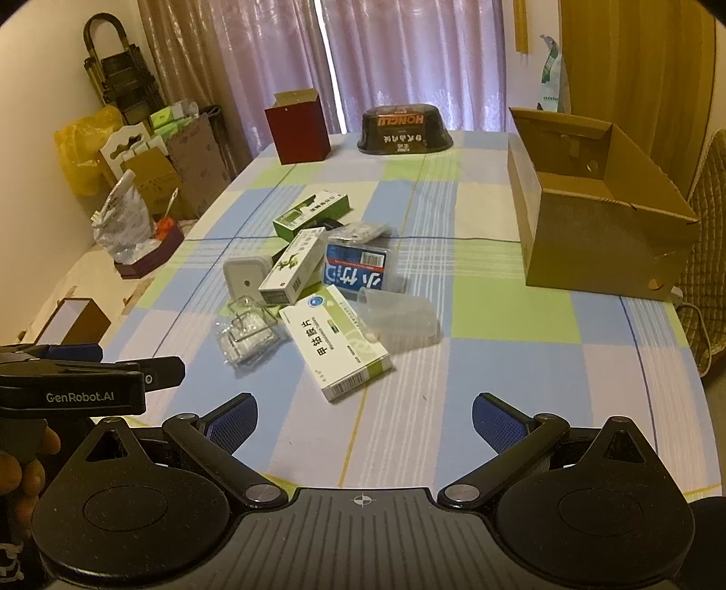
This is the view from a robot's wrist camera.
How wide is the cardboard box at pixel x=323, y=326, for grasping purposes? Answer: 0.062 meters
what's the real distance the green box at pixel x=326, y=204 to the dark red box at pixel x=296, y=120 Answer: 0.273 meters
